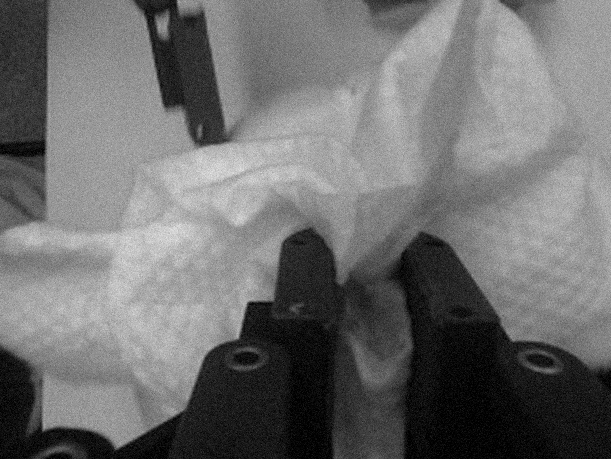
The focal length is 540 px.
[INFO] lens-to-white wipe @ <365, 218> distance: 9.4 cm
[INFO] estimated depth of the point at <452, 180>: 10.2 cm
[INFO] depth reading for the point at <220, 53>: 30.7 cm
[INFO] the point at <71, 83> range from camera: 29.0 cm
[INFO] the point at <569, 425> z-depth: 5.7 cm
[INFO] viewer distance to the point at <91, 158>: 26.9 cm
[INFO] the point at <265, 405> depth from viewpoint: 6.1 cm
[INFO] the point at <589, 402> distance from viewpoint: 6.0 cm
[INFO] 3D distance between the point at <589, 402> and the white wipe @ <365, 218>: 4.5 cm
